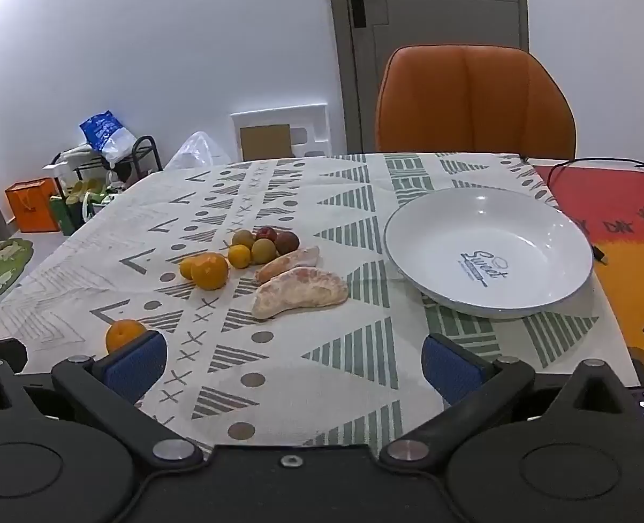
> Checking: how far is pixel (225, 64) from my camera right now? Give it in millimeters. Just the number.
1695
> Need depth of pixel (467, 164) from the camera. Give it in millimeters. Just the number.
583
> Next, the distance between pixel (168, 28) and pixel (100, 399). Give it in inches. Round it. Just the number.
80
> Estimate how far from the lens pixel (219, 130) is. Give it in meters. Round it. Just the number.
1.89
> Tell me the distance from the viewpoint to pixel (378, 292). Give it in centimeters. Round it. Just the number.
37
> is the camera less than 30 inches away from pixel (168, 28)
No.
